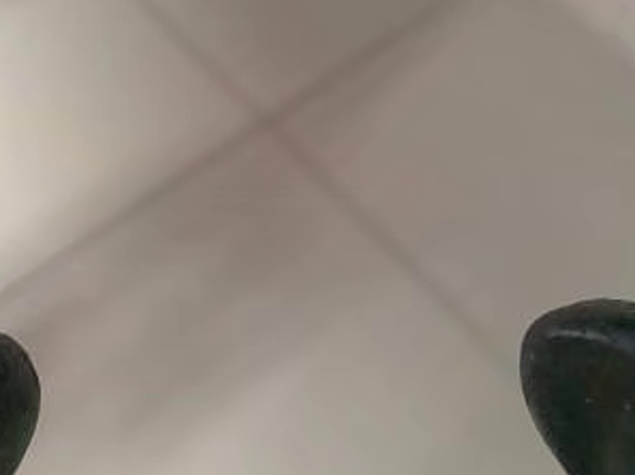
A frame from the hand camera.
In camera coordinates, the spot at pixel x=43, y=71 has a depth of 81 centimetres.
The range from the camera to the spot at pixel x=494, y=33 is 92 centimetres.
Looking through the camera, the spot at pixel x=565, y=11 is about 95 centimetres away.
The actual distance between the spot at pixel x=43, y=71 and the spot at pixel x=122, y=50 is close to 8 centimetres.
